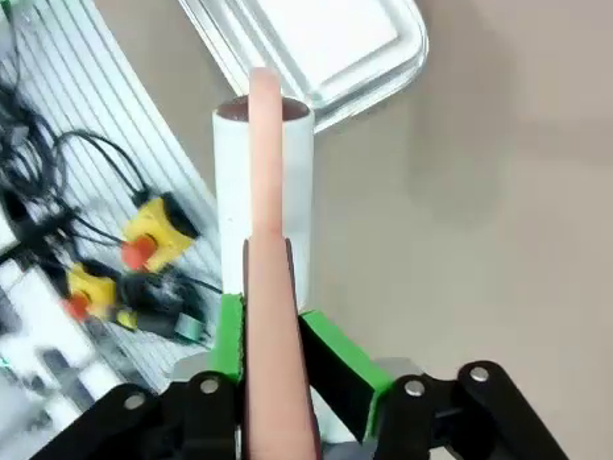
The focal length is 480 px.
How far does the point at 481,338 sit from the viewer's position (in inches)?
14.83

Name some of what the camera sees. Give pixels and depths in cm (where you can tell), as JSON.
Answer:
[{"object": "pan", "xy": [414, 49]}, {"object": "table", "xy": [549, 82], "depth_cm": 27.4}, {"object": "lint roller", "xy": [262, 187], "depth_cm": 16.8}]

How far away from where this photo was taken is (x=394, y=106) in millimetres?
324

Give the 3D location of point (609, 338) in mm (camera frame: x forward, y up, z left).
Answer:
(328, -90, -246)

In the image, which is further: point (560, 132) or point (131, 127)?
point (131, 127)

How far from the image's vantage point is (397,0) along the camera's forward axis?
0.285 metres

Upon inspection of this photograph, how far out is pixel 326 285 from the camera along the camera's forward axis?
416 mm

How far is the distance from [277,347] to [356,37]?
0.253 meters

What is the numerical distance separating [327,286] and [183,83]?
8.44 inches

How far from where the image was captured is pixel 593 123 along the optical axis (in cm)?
27.2

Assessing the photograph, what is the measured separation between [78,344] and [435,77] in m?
0.879

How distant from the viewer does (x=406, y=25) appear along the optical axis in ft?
0.954

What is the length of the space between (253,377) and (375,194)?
263 millimetres

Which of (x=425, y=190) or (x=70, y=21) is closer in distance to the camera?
(x=425, y=190)

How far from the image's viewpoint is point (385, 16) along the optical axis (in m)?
0.296

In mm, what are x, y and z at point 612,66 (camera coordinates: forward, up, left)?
(251, 102, -198)

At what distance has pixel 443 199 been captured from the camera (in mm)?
340

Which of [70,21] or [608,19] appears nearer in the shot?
[608,19]
